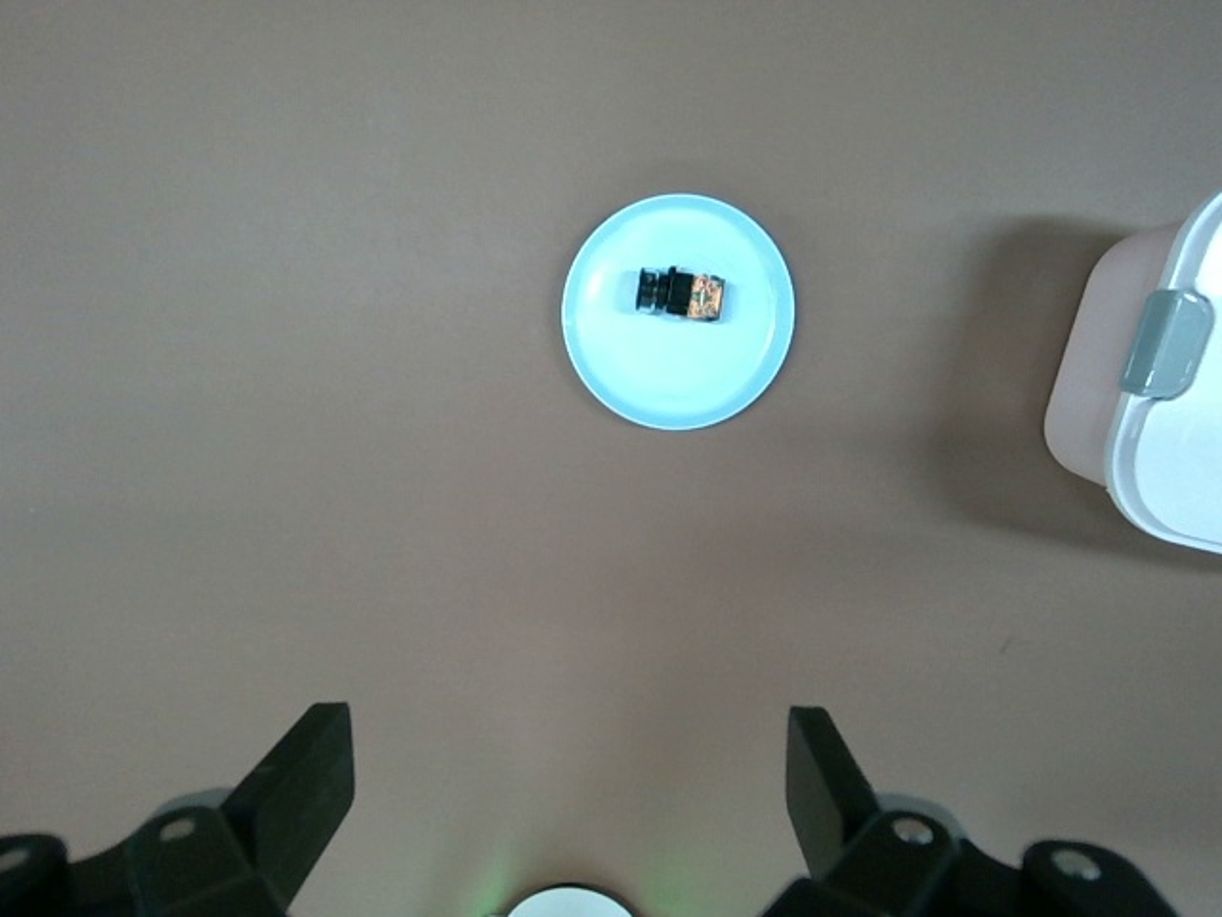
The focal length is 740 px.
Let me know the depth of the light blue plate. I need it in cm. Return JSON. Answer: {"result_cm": 61.3}
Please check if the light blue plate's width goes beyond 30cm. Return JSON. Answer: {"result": false}
